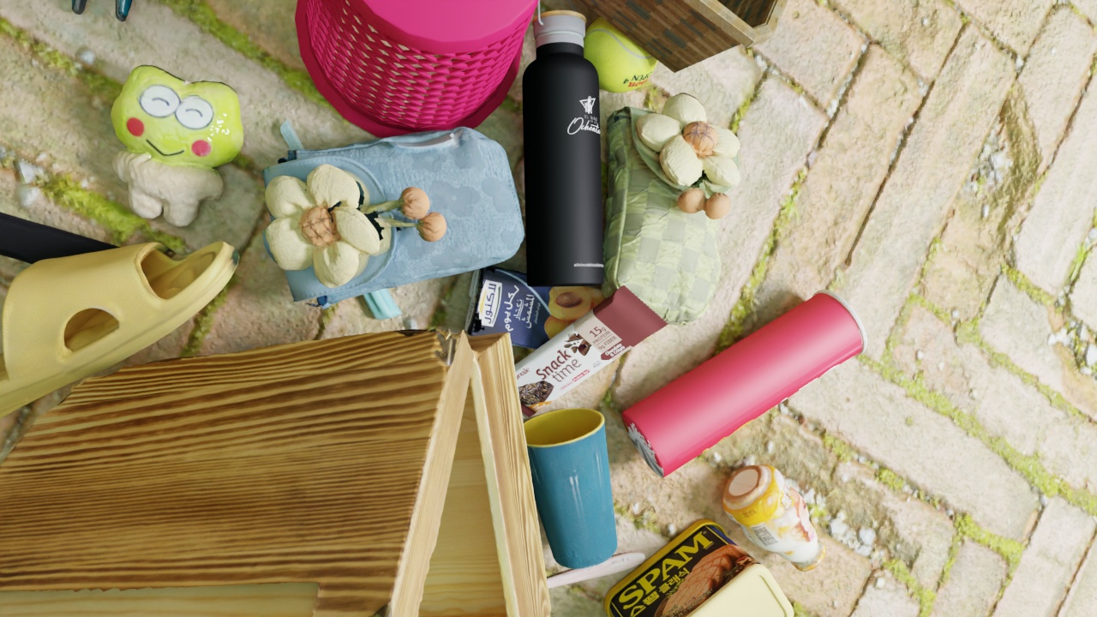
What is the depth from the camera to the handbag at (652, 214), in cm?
64.5
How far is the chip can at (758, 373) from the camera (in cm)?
71.0
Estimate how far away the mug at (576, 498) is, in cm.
68.1
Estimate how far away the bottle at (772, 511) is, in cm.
73.5
